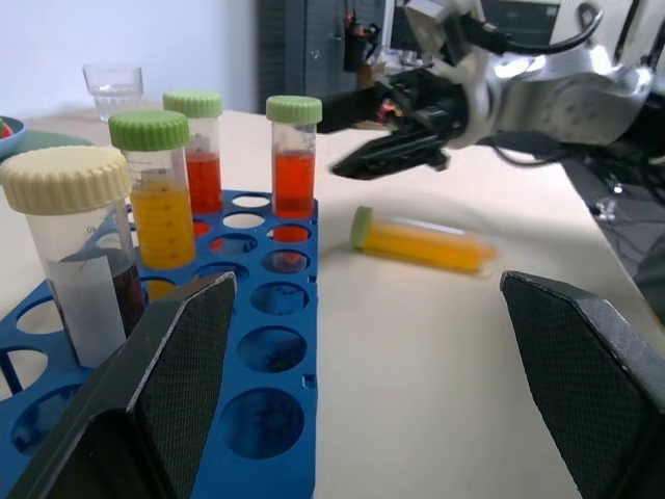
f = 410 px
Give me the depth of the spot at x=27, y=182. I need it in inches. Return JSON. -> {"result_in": 4.7}
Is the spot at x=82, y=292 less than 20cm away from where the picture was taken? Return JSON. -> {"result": true}
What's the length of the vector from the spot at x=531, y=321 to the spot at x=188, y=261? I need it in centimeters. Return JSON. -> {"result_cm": 19.2}
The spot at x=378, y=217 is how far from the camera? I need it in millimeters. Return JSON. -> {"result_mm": 338}
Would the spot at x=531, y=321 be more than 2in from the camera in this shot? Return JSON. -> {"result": true}
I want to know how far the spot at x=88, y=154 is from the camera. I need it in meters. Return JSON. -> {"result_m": 0.138}
